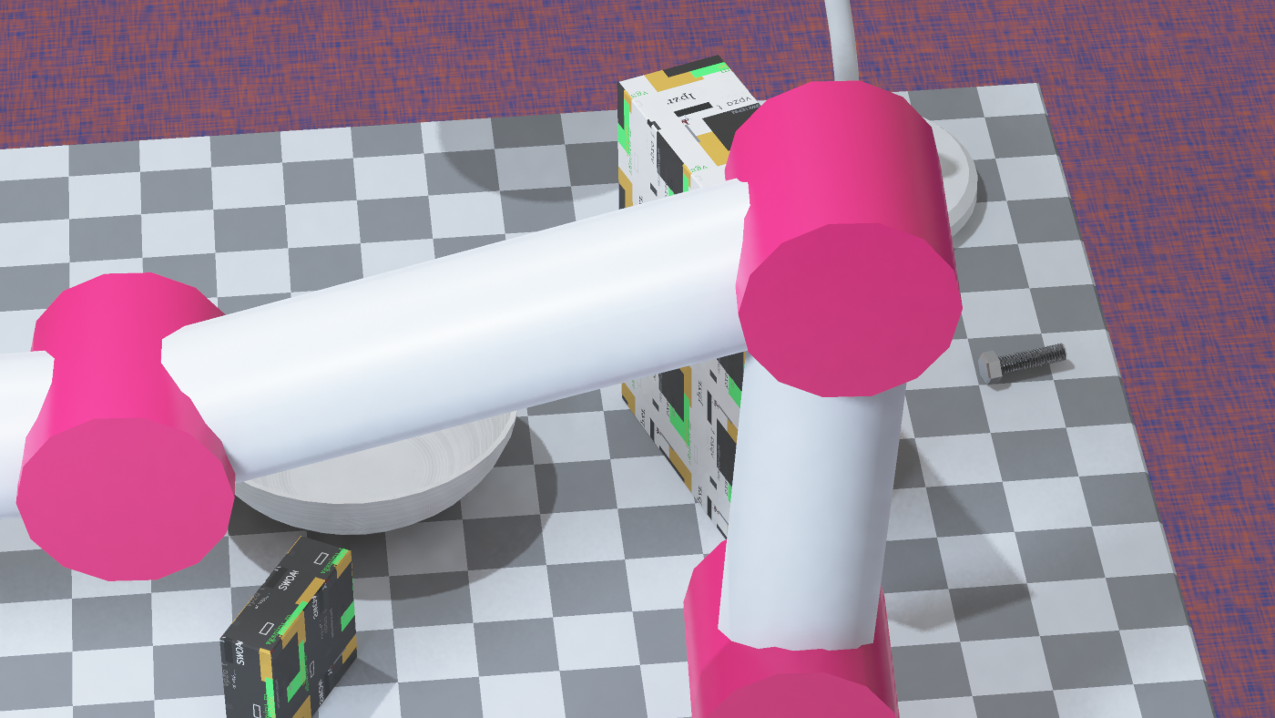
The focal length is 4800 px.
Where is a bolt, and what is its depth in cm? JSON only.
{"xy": [1017, 361], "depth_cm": 259.0}
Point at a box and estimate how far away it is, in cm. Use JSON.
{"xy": [292, 636], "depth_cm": 234.1}
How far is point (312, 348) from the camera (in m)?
2.103
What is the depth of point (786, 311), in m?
2.046
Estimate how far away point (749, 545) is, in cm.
216.7
